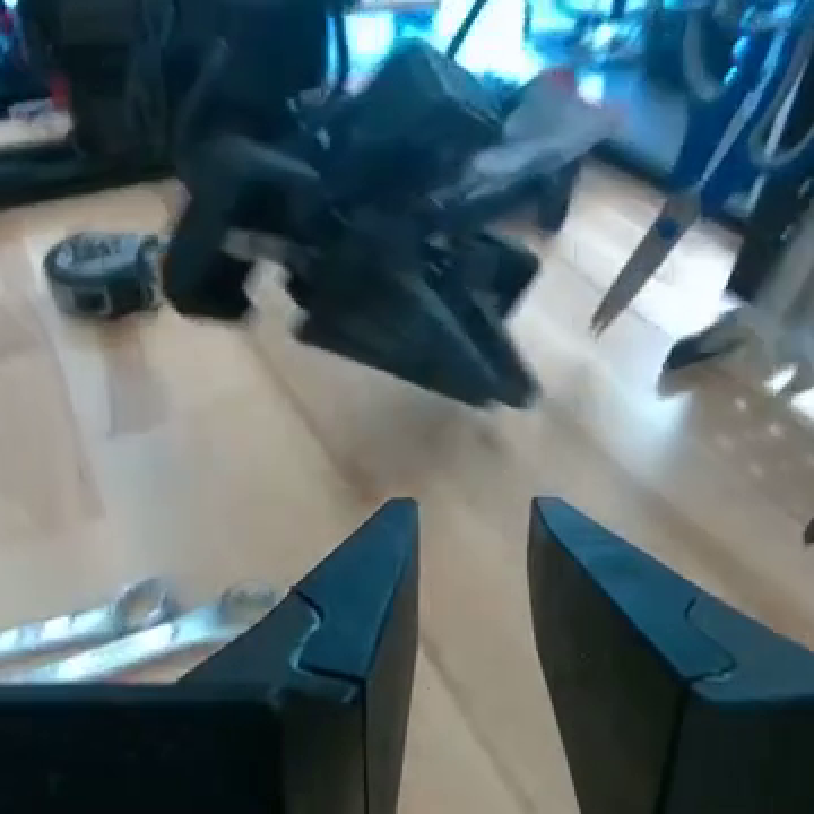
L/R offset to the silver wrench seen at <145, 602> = Left: 0.119 meters.
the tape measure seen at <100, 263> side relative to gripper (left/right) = Left.
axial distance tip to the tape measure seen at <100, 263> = 0.324 meters.
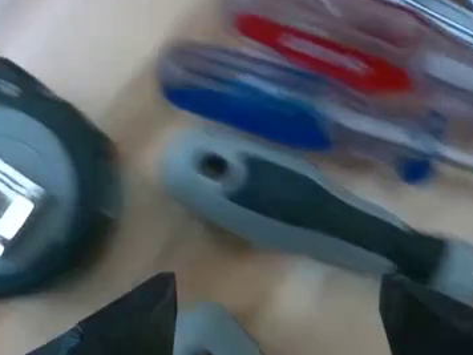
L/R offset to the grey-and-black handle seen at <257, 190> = Left: 0.006 meters.
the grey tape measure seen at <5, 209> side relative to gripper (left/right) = Left.
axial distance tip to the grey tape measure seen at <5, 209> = 0.014 meters.
